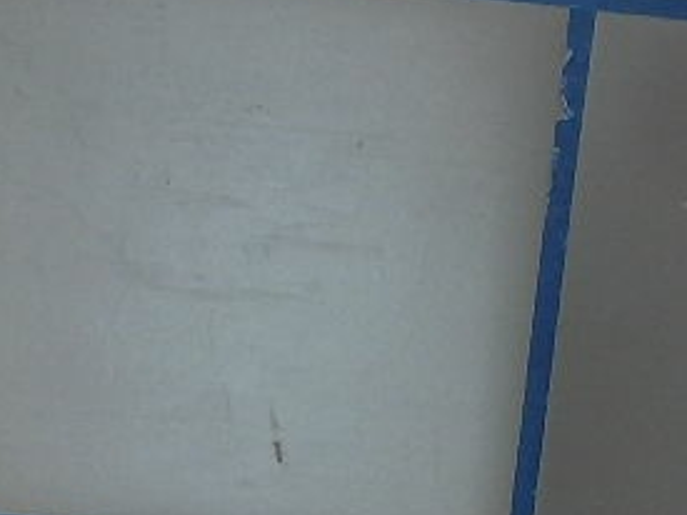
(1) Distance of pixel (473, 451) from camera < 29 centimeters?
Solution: nope
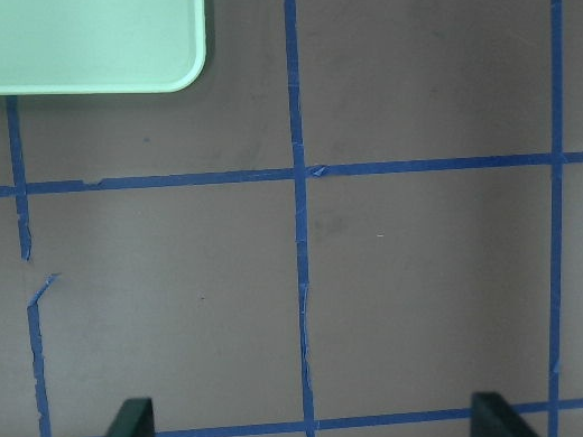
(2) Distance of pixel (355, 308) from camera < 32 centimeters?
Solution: nope
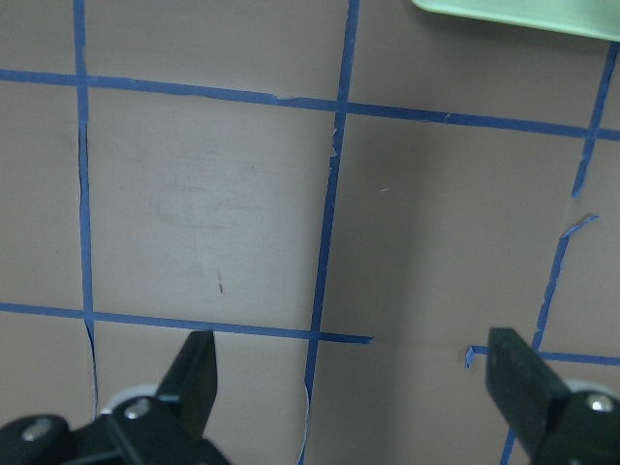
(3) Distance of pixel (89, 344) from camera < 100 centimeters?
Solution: yep
